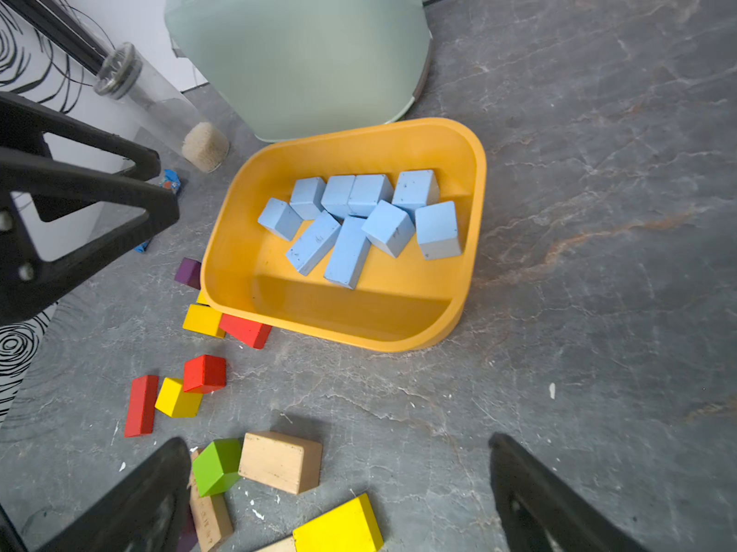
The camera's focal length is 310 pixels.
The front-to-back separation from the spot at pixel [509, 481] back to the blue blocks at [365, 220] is 8 inches.
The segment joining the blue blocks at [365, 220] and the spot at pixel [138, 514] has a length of 10 inches.
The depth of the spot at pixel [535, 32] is 12 inches.
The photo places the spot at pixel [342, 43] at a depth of 10 inches.
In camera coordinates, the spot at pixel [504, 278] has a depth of 10 inches.
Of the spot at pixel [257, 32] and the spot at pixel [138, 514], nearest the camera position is the spot at pixel [138, 514].
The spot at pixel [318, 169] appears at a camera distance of 12 inches.
